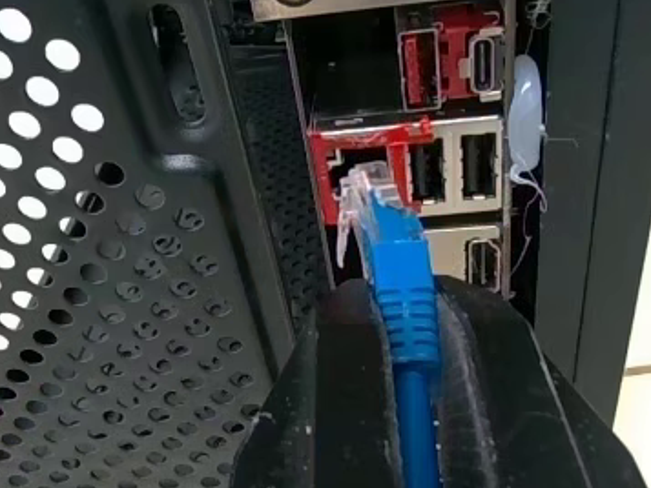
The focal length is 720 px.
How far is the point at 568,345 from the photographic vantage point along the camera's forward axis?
14.5 centimetres

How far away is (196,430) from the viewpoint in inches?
6.55

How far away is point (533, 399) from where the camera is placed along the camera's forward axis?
0.228ft

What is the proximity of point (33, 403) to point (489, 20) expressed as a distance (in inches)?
4.88

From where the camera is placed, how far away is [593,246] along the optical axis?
12.9 cm

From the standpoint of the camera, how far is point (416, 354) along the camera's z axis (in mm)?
86

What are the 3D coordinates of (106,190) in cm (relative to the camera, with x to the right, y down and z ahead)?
(-3.7, -0.9, 12.1)

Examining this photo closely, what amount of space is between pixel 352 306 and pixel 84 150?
0.189 ft

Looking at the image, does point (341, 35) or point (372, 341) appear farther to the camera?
point (341, 35)

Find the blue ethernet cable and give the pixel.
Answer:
[403,319]

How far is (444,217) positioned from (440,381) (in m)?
0.05

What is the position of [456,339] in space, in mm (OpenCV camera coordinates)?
(14, 11, 79)

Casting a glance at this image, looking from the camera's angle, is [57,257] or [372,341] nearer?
[372,341]

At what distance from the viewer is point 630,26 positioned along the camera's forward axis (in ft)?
0.34

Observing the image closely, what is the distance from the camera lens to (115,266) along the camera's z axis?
0.434ft

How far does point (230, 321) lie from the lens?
0.14m

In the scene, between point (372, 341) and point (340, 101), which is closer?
point (372, 341)
